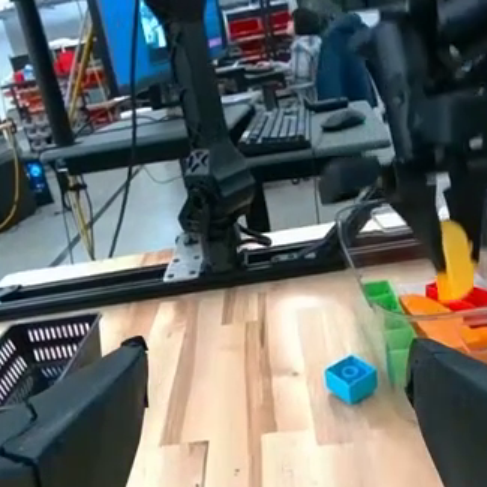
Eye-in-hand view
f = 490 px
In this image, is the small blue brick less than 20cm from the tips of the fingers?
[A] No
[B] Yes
A
